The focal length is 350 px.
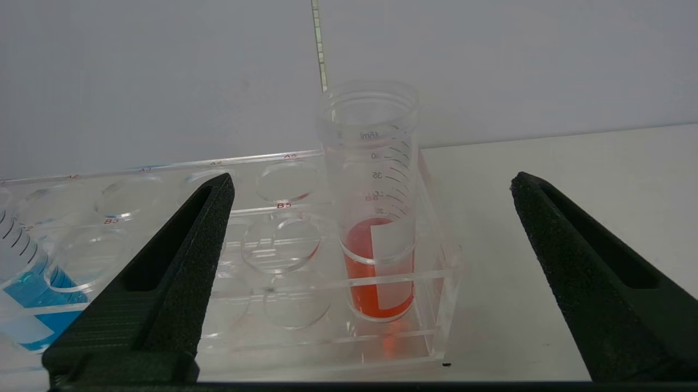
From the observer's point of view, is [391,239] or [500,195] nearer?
[391,239]

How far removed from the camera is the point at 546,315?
0.192 m

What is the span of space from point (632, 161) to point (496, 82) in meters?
0.140

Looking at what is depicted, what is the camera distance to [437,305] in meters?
0.203

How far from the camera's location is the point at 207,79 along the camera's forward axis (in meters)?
0.259

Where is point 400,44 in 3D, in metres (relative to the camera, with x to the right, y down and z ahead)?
(0.040, -0.107, 0.253)

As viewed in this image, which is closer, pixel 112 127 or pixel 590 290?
pixel 590 290

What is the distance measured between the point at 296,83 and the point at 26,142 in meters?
0.230

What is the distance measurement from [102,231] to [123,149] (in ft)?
0.236

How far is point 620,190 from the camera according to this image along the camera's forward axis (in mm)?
268

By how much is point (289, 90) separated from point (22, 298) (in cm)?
19.7

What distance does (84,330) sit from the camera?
0.202 ft

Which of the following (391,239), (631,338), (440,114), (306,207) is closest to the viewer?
(631,338)

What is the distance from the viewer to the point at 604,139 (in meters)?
0.315

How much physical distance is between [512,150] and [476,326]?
18.0cm

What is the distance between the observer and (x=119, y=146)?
0.291 metres

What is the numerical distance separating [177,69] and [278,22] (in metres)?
0.082

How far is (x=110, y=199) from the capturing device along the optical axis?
294 millimetres

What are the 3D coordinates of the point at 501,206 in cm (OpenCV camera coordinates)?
(11.8, 1.0, 26.4)

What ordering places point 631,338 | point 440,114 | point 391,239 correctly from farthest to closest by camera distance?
point 440,114, point 391,239, point 631,338

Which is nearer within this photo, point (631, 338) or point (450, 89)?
point (631, 338)

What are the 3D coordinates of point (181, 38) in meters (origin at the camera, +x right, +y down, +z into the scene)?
(-0.113, -0.107, 0.240)

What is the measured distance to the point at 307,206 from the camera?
25.5 cm
